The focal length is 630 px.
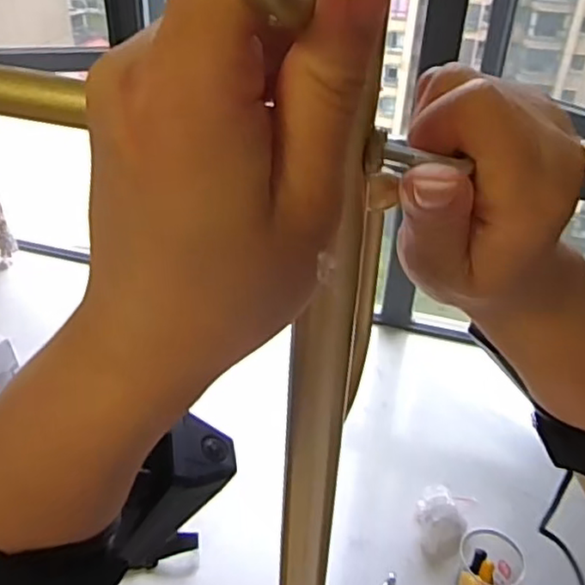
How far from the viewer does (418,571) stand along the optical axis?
3.536 feet

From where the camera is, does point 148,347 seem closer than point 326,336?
Yes

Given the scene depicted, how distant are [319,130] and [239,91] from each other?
0.79 inches

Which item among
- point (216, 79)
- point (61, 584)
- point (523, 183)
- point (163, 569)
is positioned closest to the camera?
point (216, 79)

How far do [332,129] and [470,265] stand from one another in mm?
82

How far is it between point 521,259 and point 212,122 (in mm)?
112

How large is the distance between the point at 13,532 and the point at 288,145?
0.450ft

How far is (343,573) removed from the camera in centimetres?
109.7

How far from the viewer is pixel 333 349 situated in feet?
0.702

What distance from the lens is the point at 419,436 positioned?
142.8 cm

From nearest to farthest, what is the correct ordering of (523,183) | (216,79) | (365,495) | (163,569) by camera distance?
(216,79) < (523,183) < (163,569) < (365,495)

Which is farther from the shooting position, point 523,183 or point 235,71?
point 523,183

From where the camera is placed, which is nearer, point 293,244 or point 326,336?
point 293,244

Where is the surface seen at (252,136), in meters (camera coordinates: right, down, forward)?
(-0.008, -0.032, 0.127)

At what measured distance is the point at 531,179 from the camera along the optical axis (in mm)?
176

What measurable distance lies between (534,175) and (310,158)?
7.6 centimetres

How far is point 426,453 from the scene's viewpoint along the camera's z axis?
1432 millimetres

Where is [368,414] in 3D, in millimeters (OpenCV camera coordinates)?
(172, 275, 1455)

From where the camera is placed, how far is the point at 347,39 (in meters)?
0.126

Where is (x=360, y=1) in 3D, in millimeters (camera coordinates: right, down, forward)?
(13, -58, 123)

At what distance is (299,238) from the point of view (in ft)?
0.447

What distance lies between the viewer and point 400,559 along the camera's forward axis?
1099 mm

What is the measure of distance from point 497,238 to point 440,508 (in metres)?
0.964
